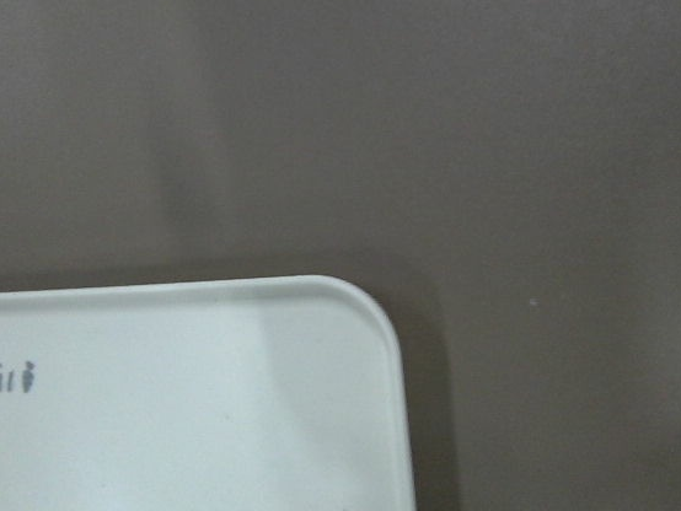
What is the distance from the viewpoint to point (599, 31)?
0.660 feet

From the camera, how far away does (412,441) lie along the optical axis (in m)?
0.24

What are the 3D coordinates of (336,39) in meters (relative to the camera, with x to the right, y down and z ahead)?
(-0.002, -0.087, 0.230)

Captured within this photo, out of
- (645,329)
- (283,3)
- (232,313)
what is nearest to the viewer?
(645,329)

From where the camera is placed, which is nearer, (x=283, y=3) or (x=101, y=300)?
(x=283, y=3)

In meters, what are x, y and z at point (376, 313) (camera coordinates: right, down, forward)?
(0.014, 0.023, 0.221)

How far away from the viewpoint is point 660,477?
8.30 inches

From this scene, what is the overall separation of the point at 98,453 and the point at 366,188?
0.19 m

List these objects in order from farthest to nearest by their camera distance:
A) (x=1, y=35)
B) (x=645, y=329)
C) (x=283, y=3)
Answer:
1. (x=1, y=35)
2. (x=283, y=3)
3. (x=645, y=329)

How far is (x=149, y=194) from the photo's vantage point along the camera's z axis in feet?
0.86

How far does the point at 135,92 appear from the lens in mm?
259

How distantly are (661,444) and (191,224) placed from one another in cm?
21.1

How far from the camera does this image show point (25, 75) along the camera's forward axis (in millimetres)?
276

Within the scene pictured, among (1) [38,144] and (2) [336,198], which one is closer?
(2) [336,198]

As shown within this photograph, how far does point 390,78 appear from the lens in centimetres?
22.5

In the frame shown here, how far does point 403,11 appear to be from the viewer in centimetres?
22.1

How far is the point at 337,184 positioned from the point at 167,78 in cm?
9.2

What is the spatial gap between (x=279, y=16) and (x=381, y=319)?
0.13 meters

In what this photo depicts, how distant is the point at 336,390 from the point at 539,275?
3.81 inches

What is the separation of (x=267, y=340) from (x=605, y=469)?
0.15m

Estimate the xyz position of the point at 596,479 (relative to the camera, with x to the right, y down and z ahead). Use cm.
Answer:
(9.9, 8.7, 21.8)

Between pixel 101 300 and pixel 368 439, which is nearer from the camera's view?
pixel 368 439

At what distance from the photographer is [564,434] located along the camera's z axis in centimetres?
22.0
